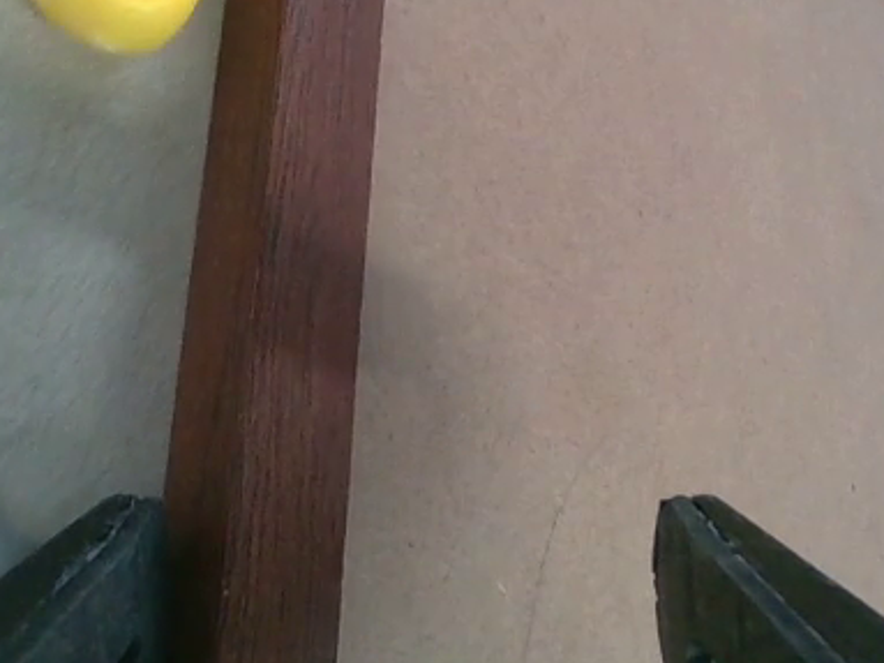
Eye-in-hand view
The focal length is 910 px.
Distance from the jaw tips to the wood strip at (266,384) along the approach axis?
1.0 centimetres.
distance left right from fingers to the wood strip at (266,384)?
1.6 centimetres to the left.
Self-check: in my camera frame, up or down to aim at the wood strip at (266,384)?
Up.
